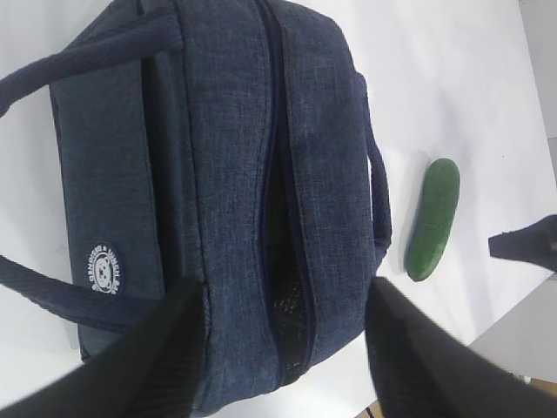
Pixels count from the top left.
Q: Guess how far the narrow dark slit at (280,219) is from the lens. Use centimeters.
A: about 23.0 centimeters
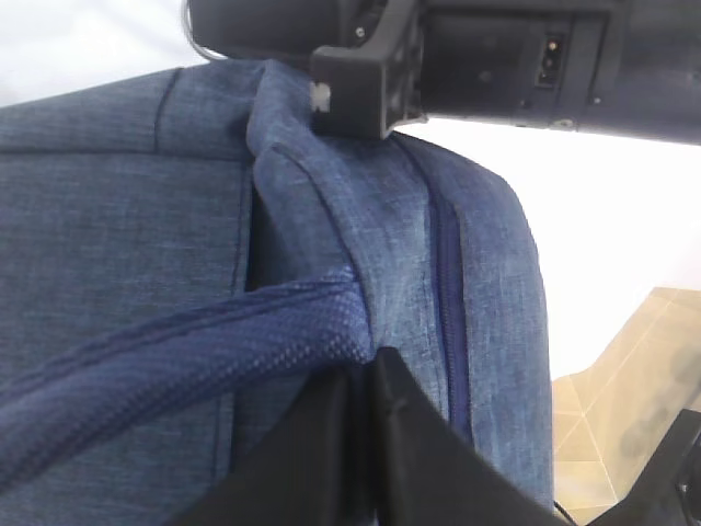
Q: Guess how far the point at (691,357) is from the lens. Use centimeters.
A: about 221.7 centimeters
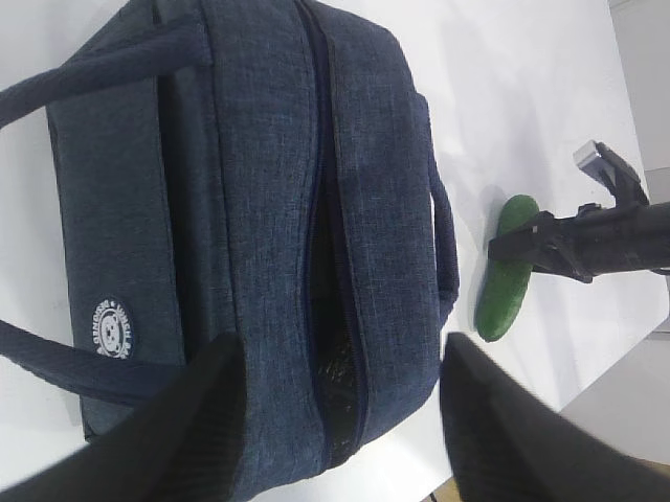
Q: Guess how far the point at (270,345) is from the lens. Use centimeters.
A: about 19.1 centimeters
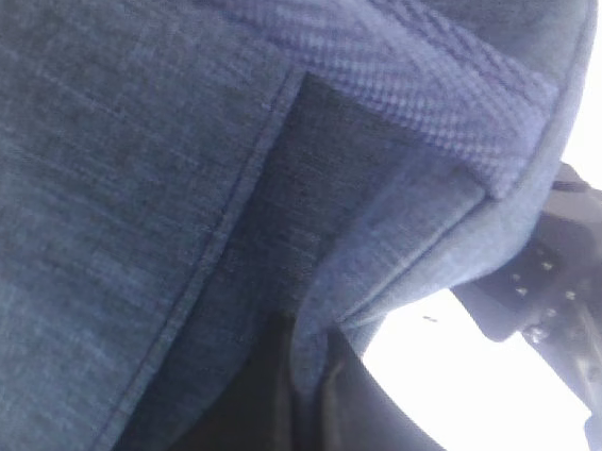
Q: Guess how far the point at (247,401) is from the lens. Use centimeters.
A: about 8.2 centimeters
